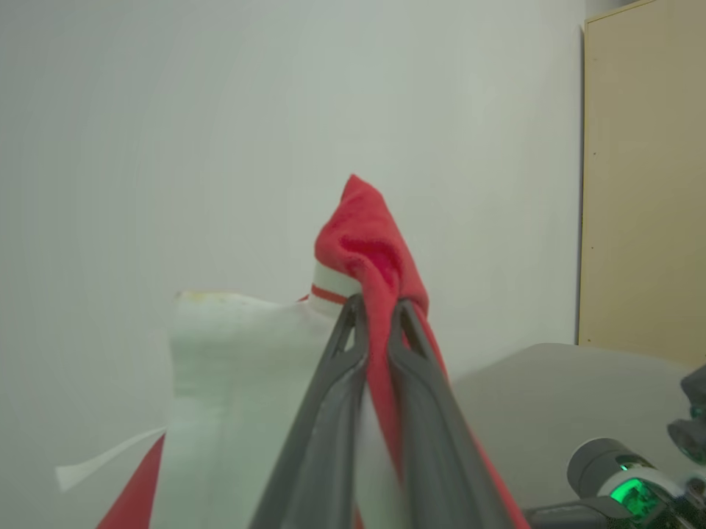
Q1. Judge whether the surface at (16,397) lies more than 20 cm away from the camera.
A1. Yes

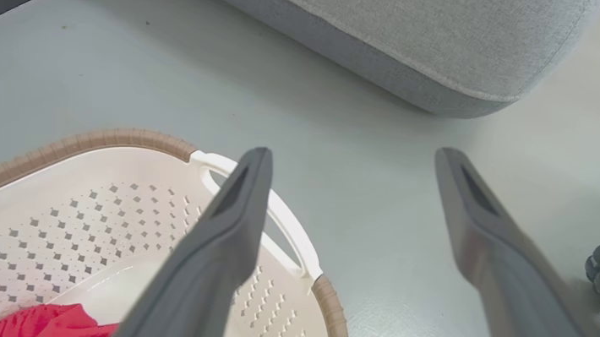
Q2. Judge whether the surface at (528,212) lies more than 30 cm away from the camera.
A2. Yes

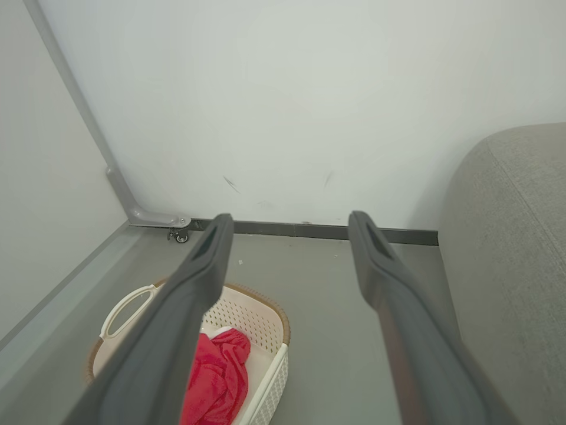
Q3. Judge whether the surface at (311,88) lies more than 140 cm away from the camera.
A3. No

